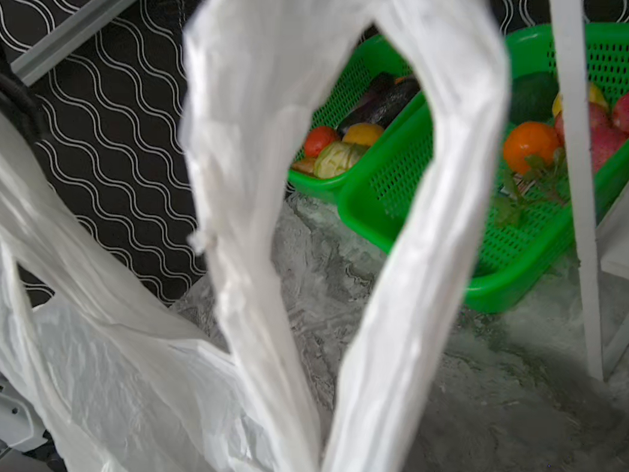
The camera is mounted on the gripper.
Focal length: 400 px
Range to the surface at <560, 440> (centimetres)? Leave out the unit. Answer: 32.9
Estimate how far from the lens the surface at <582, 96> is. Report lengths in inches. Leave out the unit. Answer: 7.1
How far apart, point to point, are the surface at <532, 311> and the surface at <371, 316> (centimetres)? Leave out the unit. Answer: 40.7
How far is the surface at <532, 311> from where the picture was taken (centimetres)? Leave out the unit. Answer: 40.9
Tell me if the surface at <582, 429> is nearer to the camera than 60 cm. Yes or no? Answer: Yes.
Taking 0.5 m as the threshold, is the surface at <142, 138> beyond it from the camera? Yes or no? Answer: Yes.
